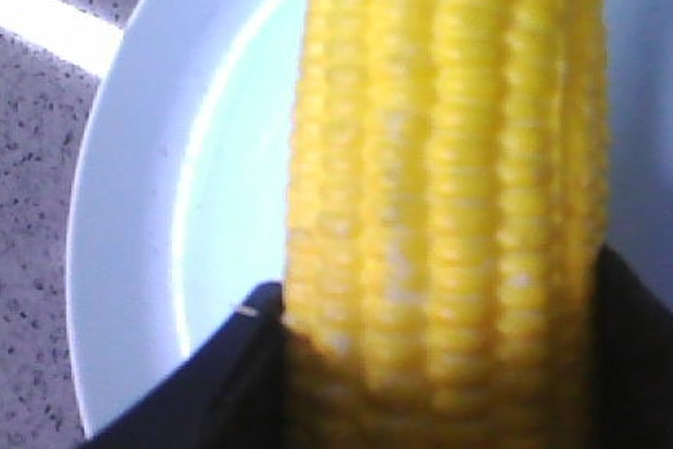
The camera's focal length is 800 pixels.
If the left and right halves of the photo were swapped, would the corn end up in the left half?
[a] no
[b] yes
[b] yes
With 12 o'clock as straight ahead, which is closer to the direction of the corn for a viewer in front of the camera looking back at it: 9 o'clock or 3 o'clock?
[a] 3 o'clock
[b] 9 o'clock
[b] 9 o'clock
